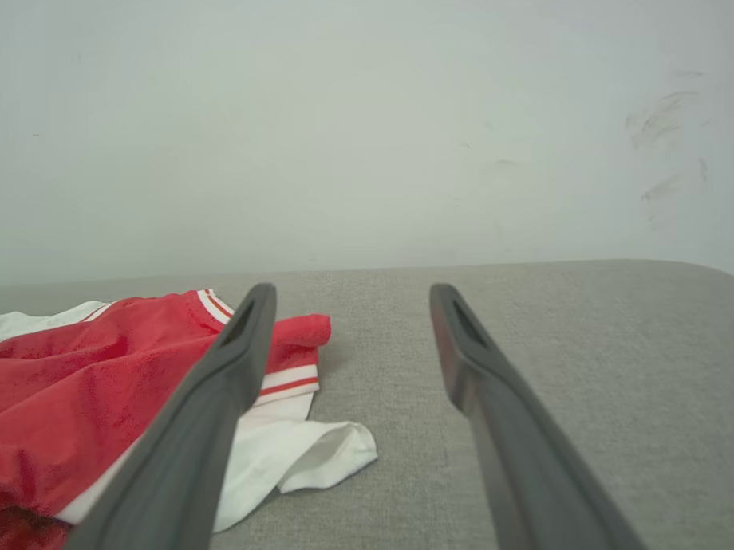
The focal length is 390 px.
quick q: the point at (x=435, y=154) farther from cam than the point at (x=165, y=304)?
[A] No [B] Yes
B
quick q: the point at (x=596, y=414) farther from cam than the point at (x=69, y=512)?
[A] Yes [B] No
A
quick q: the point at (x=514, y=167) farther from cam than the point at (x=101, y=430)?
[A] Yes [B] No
A
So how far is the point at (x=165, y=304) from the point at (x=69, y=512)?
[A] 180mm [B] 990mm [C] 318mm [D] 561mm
A
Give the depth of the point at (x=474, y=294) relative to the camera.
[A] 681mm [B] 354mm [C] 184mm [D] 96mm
B
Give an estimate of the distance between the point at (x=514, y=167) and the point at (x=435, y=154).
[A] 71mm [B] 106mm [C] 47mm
B
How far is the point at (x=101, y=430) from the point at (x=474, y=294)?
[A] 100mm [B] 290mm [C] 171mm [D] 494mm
B
